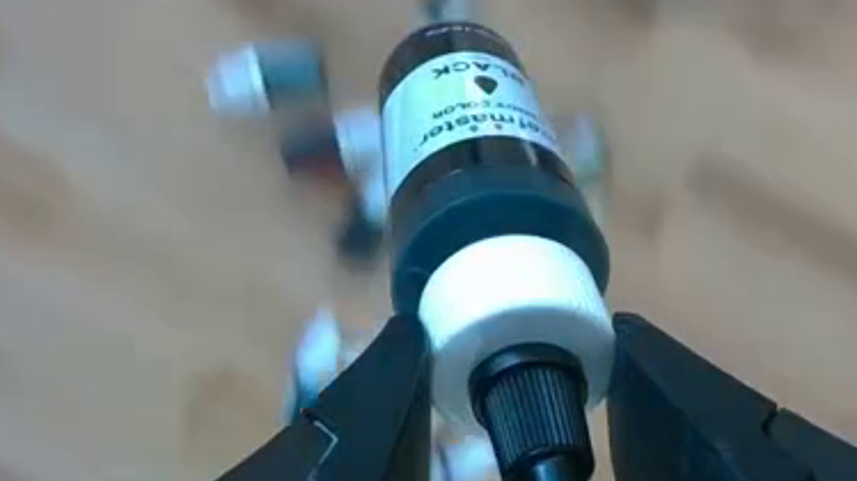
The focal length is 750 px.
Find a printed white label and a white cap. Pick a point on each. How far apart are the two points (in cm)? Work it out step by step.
Printed white label: at (461, 99), depth ≈ 13.6 cm
White cap: at (507, 294), depth ≈ 9.9 cm
Offset in the image plane ≈ 3.3 cm
Depth offset = 13.6 - 9.9 = 3.7 cm
Straight-line distance = sqrt(offset in the image plane^2 + depth offset^2) = sqrt(3.3^2 + 3.7^2) = 5.0 cm
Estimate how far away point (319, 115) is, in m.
0.315
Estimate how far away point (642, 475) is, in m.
0.086
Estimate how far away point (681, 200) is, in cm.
31.6
